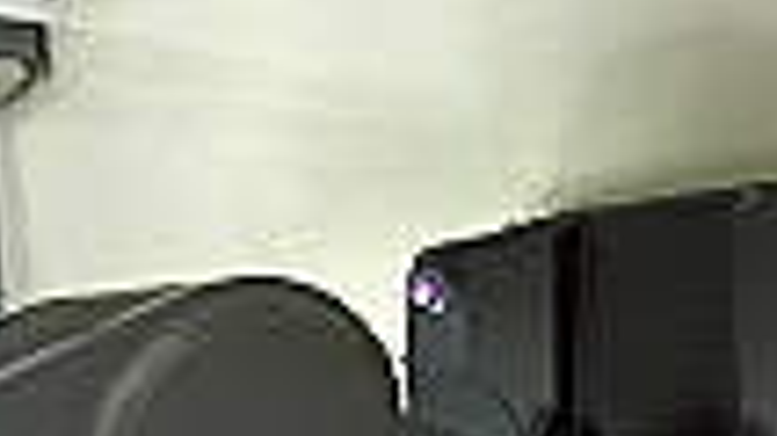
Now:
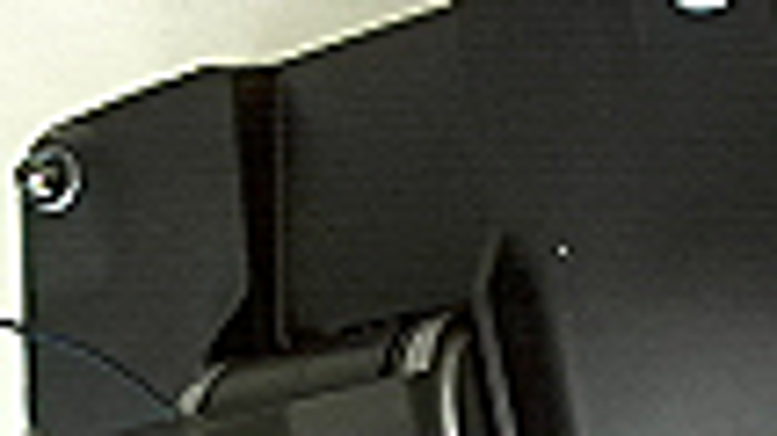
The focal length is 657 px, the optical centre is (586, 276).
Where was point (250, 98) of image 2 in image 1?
[564, 246]
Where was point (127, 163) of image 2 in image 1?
[478, 289]
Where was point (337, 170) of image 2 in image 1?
[625, 321]
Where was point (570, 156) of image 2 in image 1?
out of view
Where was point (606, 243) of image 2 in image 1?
out of view
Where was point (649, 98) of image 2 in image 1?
out of view
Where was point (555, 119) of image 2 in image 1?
out of view
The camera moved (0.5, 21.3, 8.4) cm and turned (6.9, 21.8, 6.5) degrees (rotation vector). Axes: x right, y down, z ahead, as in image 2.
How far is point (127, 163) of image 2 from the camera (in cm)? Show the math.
Match in image 1: (478, 289)
Lens distortion: small
Corrected for the turn = (478, 289) rotated by (-6.9, -21.8, -6.5) degrees = (194, 408)
Shift in y = 408 − 163 = 245 px
Pixels from centre = 408 − 276 = 132 px
Depth = (focal length × move down − pixels from centre × move ahead) / shift = (657 × 21.3 − 132 × 8.4) / 245 = (13994.1 − 1108.8) / 245 = 12885.3 / 245 = 52.6 cm
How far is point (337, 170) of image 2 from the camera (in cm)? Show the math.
Match in image 1: (625, 321)
Lens distortion: small
Corrected for the turn = (625, 321) rotated by (-6.9, -21.8, -6.5) degrees = (376, 417)
Shift in y = 417 − 170 = 247 px
Pixels from centre = 417 − 276 = 141 px
Depth = (focal length × move down − pixels from centre × move ahead) / shift = (657 × 21.3 − 141 × 8.4) / 247 = (13994.1 − 1184.4) / 247 = 12809.7 / 247 = 51.9 cm
